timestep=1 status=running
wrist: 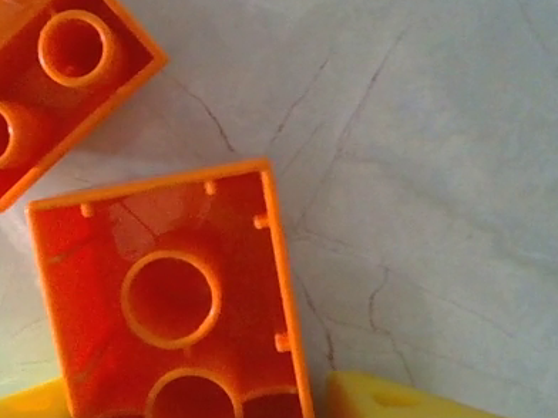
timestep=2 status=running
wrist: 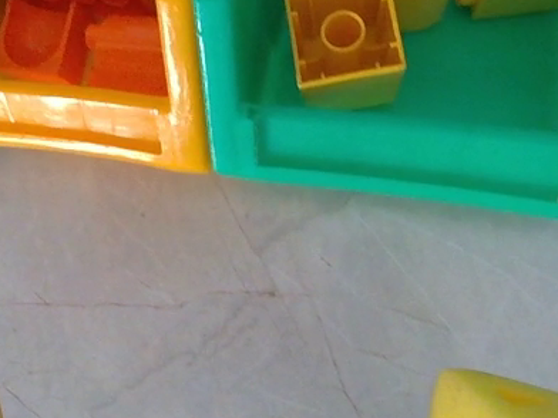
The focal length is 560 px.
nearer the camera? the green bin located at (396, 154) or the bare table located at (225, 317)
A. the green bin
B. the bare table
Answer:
A
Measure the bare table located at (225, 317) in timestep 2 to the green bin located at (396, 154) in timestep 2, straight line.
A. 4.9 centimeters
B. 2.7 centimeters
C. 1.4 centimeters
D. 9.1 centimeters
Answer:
D
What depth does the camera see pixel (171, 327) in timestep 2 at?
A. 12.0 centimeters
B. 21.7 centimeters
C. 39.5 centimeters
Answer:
B
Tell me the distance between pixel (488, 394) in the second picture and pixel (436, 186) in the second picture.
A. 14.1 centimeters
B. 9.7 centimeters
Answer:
B
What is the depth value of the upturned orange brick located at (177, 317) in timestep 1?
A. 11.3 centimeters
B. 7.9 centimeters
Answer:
B
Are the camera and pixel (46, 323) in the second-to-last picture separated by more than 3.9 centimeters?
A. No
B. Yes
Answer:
B
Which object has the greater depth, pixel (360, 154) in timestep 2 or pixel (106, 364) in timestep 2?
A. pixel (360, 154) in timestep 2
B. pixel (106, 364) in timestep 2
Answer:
B
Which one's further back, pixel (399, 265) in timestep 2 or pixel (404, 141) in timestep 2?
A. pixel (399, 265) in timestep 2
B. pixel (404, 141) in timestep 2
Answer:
A
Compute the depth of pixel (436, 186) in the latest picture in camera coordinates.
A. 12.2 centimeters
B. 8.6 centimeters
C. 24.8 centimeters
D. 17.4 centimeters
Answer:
D
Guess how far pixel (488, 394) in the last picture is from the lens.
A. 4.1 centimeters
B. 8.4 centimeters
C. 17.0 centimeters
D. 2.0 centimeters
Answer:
B
